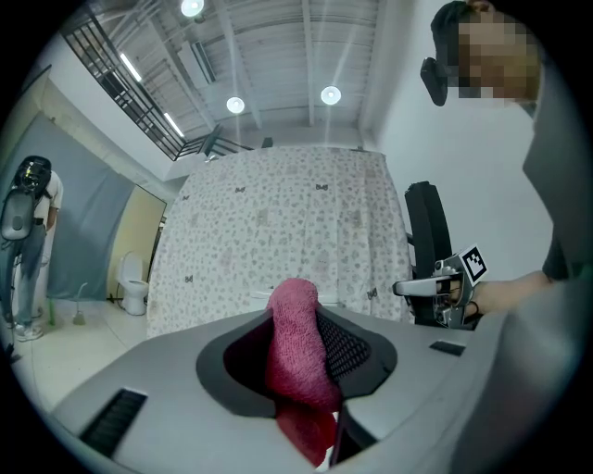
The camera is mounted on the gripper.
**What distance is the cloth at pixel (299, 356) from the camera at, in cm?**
~7.3 centimeters

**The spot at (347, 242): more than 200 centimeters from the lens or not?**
No

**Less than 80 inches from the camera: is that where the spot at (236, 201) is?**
Yes

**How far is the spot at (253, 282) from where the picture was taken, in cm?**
~74.7 centimeters

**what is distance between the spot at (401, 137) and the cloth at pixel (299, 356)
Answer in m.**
~3.514 meters

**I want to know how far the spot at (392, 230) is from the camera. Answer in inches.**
~30.6 inches

